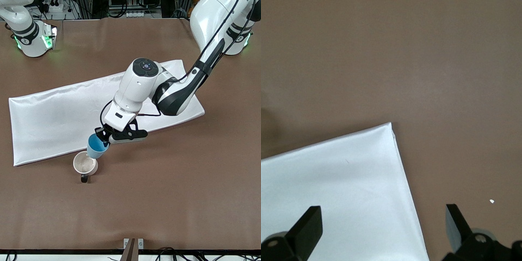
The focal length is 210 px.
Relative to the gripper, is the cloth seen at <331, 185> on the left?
Yes
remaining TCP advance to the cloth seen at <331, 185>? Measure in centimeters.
28.7
